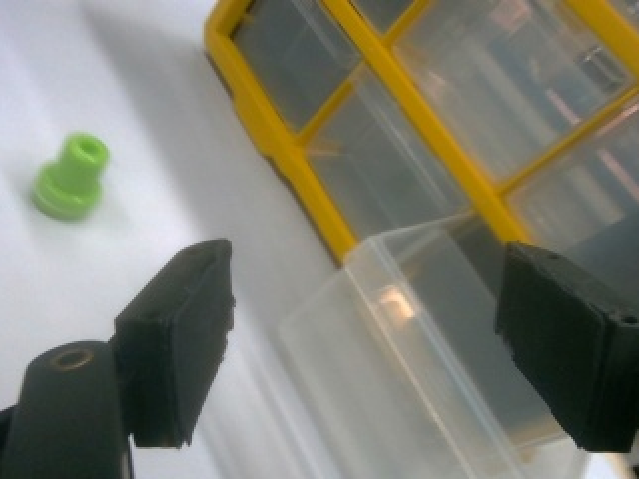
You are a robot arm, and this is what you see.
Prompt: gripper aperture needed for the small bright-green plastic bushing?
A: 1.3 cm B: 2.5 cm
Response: B: 2.5 cm

